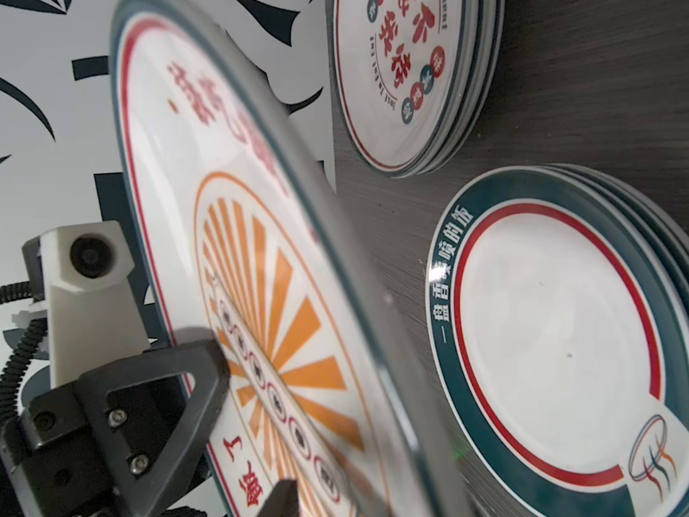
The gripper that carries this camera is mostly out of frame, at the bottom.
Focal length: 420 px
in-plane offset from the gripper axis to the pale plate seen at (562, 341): Right 10.0 centimeters, down 5.1 centimeters.
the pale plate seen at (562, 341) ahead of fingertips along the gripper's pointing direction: 12.3 centimeters.
